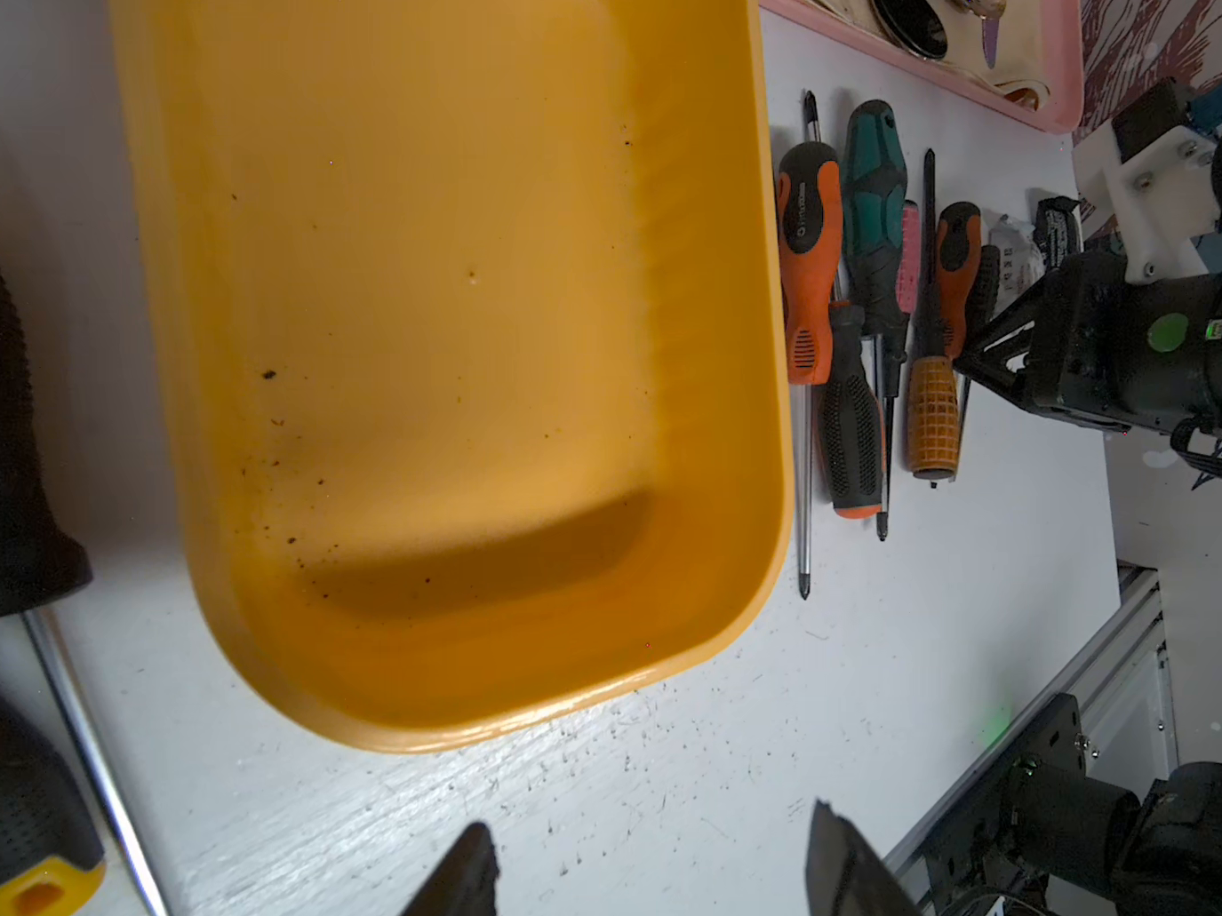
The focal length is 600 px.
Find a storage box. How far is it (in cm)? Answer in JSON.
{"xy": [452, 309], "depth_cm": 19.7}
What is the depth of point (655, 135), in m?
0.22
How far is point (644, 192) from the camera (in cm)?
22.5
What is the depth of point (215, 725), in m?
0.17
